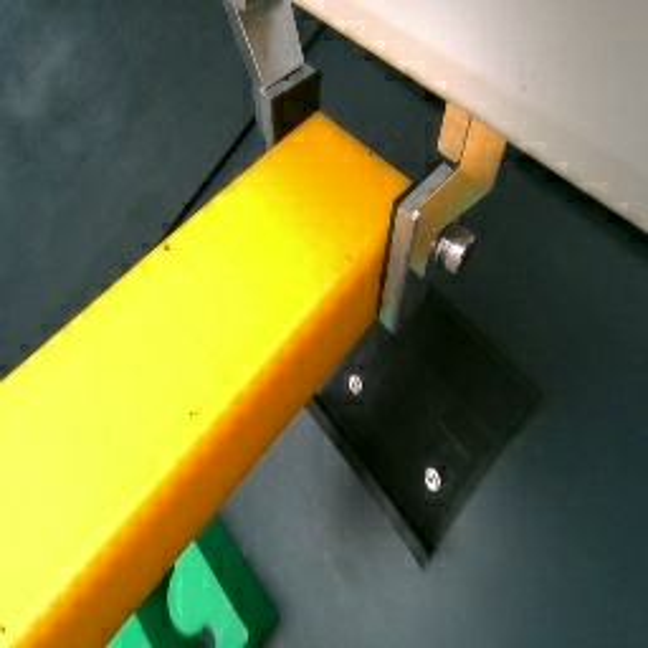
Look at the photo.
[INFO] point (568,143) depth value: 6.1 cm
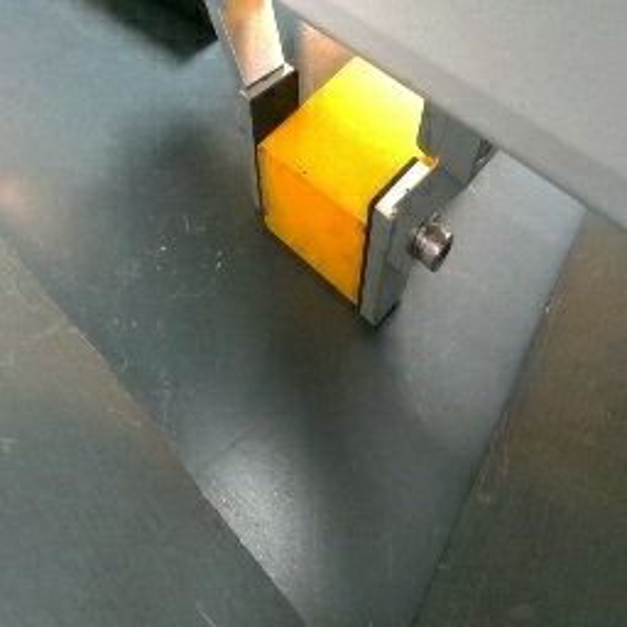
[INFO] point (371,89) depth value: 15.6 cm
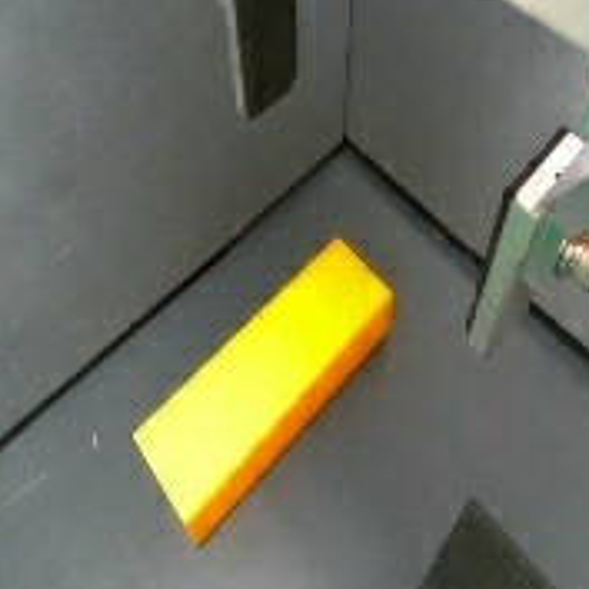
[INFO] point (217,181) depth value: 36.2 cm
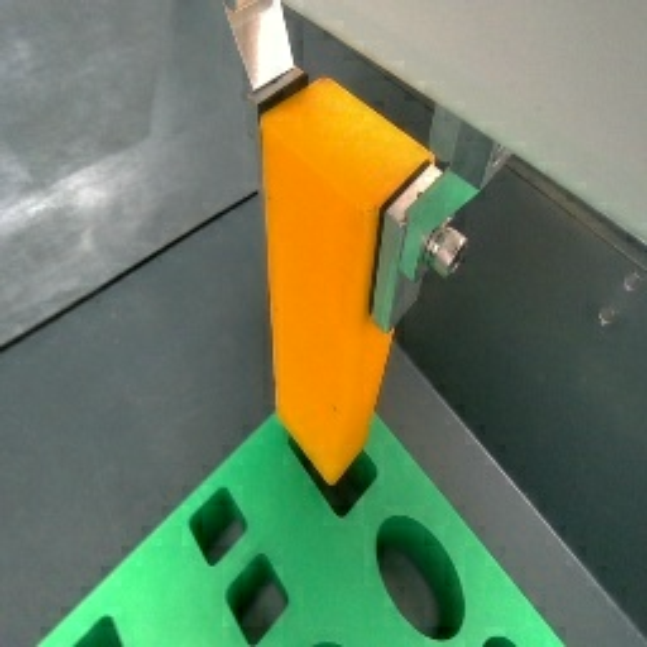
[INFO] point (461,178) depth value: 10.2 cm
